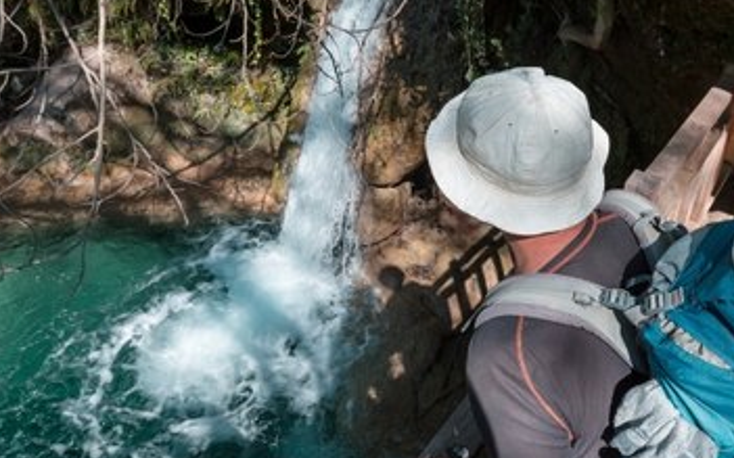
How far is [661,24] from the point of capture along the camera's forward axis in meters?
4.31

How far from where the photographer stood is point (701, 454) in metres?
1.29

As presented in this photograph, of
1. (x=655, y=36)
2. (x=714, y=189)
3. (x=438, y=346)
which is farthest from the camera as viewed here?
(x=438, y=346)

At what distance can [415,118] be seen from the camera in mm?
6808

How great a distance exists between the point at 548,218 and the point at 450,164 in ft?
0.83

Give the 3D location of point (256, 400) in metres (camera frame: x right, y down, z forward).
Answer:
(-0.91, 1.47, 6.36)

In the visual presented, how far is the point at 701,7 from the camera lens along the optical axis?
3791 millimetres

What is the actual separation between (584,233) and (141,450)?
5282 millimetres

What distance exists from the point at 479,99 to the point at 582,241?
41cm

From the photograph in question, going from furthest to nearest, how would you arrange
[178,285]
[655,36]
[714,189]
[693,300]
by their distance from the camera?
[178,285] → [655,36] → [714,189] → [693,300]

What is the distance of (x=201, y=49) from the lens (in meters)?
8.01

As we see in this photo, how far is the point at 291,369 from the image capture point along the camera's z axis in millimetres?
6527

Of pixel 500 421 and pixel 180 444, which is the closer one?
pixel 500 421

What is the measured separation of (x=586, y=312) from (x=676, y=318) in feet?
0.61

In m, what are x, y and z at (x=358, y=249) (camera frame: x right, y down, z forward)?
(-0.05, 0.20, 6.96)

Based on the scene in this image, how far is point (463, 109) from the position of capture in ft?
4.97

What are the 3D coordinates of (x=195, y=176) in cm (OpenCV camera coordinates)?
(-181, -58, 803)

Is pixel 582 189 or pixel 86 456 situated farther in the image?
pixel 86 456

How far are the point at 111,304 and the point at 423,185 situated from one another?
3174mm

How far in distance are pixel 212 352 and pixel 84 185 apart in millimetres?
2506

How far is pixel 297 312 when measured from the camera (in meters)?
6.94

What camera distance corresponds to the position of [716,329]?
1231 mm

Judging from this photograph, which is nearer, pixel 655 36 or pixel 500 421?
pixel 500 421
